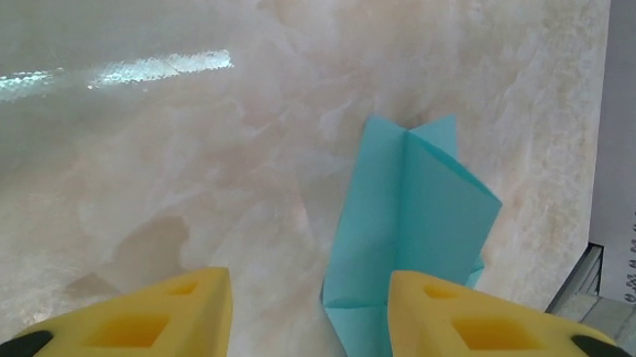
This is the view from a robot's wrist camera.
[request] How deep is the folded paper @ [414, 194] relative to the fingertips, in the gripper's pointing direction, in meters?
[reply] 0.118 m
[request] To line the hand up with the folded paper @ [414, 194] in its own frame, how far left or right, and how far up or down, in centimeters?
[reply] right: 5.3 cm, down: 5.6 cm
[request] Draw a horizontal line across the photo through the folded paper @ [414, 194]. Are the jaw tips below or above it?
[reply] below
